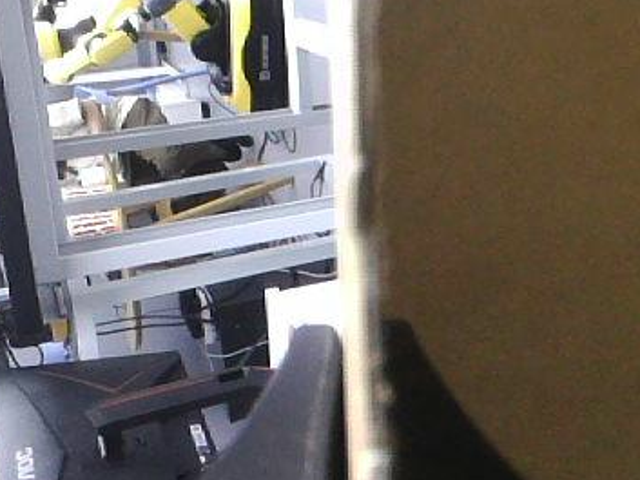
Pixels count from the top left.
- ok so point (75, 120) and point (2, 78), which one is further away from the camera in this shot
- Probably point (75, 120).
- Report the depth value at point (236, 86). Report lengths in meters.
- Close to 2.56 m.
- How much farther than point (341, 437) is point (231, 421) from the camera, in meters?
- Point (231, 421) is 2.75 m farther back.
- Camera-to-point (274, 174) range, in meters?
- Somewhere near 2.37 m.
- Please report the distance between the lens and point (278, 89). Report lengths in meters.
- That's 2.60 m.
